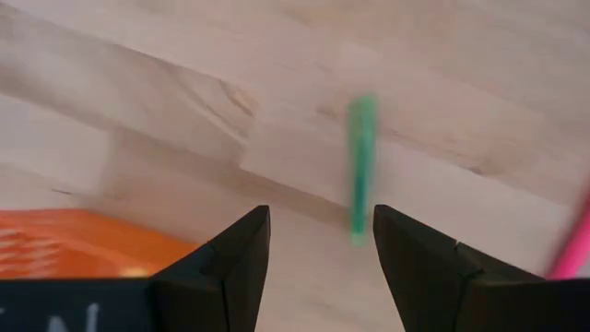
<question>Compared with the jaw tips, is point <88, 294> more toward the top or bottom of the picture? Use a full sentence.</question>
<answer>Point <88, 294> is closer to the bottom edge than the jaw tips.</answer>
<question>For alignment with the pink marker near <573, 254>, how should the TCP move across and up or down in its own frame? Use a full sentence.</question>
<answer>Depth aside, aligning with the pink marker near <573, 254> needs a move of 154 mm to the right and 52 mm down.</answer>
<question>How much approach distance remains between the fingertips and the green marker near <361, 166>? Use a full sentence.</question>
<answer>The green marker near <361, 166> lies ahead of the gripper tips, along the gripper axis, by 73 mm.</answer>
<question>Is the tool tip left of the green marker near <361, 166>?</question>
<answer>Yes</answer>
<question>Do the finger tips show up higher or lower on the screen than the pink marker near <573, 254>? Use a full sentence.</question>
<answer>In the image, the finger tips appear higher than the pink marker near <573, 254>.</answer>
